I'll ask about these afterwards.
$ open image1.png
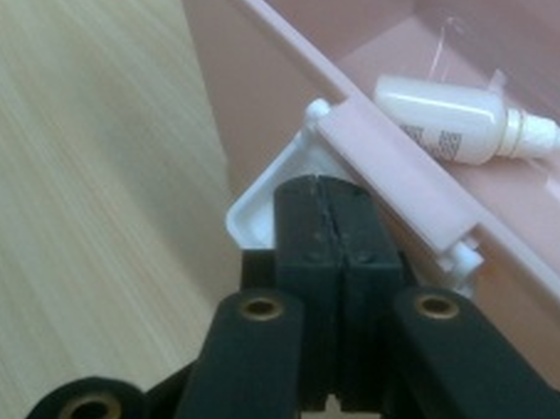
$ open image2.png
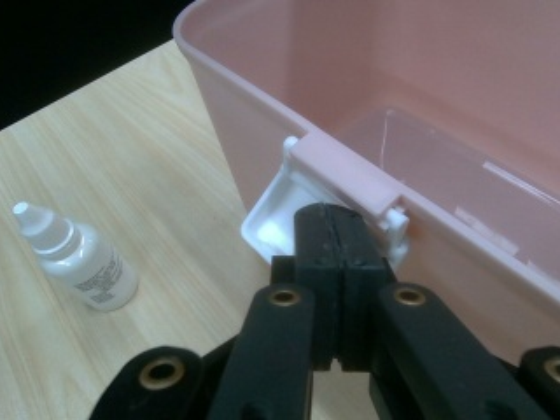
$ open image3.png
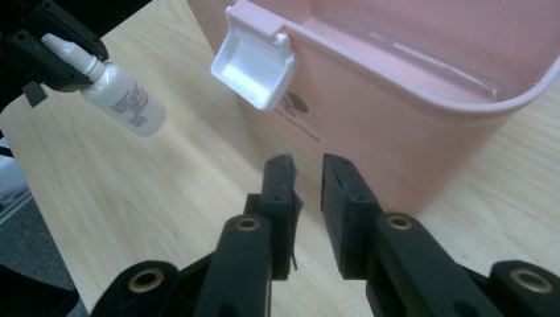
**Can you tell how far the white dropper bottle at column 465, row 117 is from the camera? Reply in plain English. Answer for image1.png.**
About 8 in from the camera.

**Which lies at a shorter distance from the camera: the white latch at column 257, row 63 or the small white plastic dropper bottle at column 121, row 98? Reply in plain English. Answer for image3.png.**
Closer: the white latch

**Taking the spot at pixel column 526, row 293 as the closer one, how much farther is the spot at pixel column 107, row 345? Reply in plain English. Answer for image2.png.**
It's 6 in deeper.

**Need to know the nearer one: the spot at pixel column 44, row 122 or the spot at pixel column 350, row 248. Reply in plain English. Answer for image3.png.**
The nearer one is the spot at pixel column 350, row 248.

